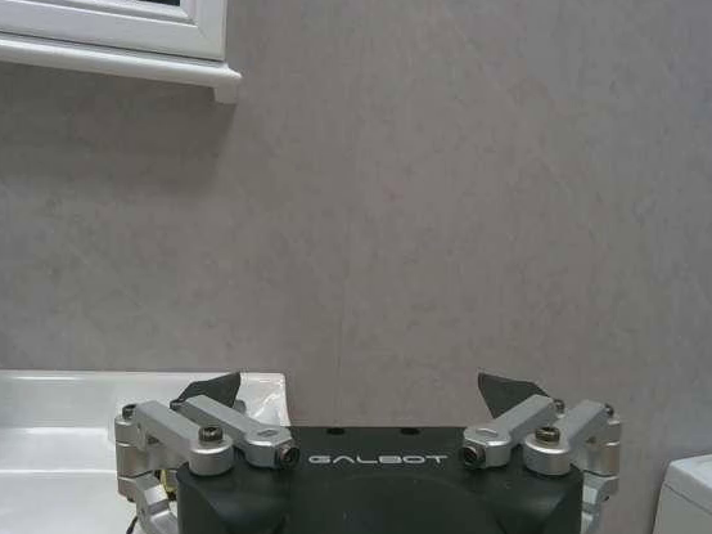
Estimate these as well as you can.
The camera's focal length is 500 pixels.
1. Range to the surface at (152,13)? In m, please. Reply in plain English.
Approximately 0.517 m.
2. Range to the surface at (192,43)? In m, please. Reply in plain English.
Approximately 0.529 m.
3. Range to the surface at (535,124)? In m, please. Reply in plain English.
Approximately 0.763 m.
